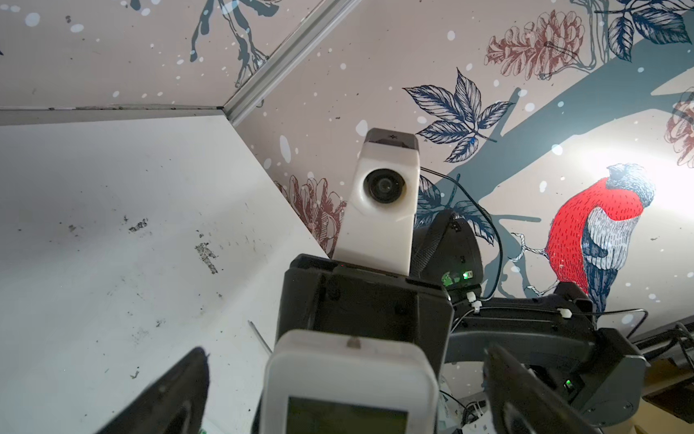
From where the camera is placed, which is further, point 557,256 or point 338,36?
point 557,256

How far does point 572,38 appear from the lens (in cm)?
51.0

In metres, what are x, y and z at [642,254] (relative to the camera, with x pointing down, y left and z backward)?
(0.076, -0.653, -0.621)

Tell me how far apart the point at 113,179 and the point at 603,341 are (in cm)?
56.5

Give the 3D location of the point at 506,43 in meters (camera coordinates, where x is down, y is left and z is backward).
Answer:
(-0.322, -0.316, -0.532)

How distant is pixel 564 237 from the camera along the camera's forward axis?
63.8 cm

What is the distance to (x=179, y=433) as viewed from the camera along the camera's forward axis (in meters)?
0.084

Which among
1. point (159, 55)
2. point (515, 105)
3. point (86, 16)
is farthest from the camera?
point (515, 105)

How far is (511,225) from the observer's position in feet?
2.137

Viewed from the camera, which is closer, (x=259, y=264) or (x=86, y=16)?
(x=86, y=16)

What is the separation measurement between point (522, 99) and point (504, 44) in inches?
4.27

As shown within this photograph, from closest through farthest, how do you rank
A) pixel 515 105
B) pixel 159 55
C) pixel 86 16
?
pixel 86 16 → pixel 159 55 → pixel 515 105

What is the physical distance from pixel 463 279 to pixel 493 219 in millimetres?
486

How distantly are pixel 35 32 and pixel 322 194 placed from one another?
0.532 meters

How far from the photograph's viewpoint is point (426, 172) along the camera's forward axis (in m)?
0.646

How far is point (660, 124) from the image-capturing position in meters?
0.531

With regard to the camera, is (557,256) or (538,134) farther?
(557,256)

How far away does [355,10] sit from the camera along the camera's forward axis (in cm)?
56.8

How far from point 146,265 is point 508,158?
2.204ft

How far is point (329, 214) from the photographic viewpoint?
2.409ft

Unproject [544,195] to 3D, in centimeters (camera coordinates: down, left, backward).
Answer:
(-4.6, -43.7, -61.5)

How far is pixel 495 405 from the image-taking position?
0.093 meters
